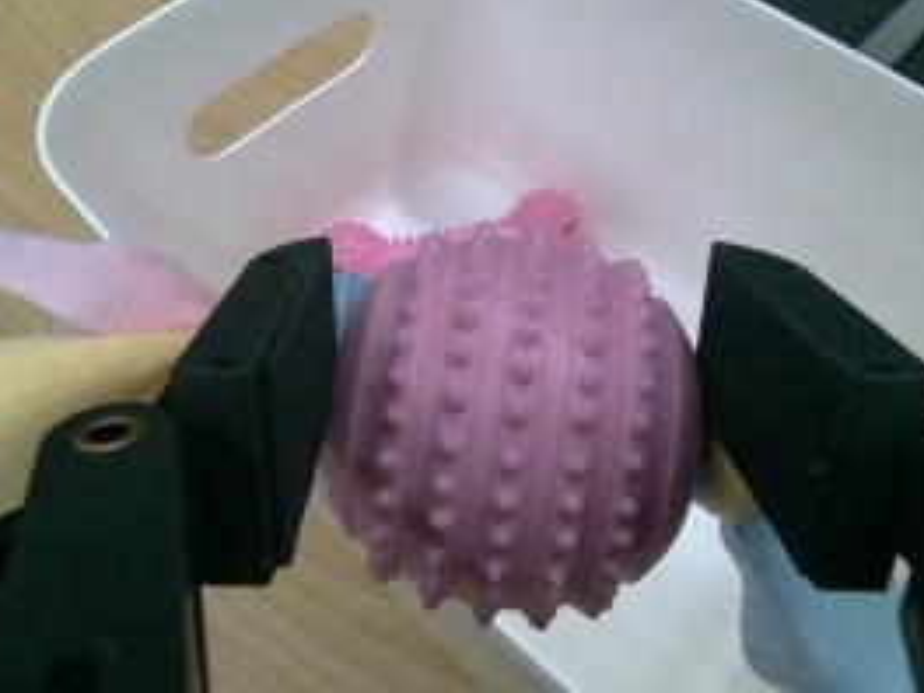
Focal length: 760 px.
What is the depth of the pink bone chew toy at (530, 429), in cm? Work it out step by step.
Real size ≈ 4.5 cm
Opposite edges: (339, 399), (695, 456)
Size in the image = √((695 − 339)² + (456 − 399)²) = 361 px
Depth = focal length × real size ÷ size in the image = 760 × 4.5 ÷ 361 = 9.5 cm
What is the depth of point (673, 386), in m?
0.097
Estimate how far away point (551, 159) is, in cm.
33.0
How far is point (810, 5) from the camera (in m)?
1.454
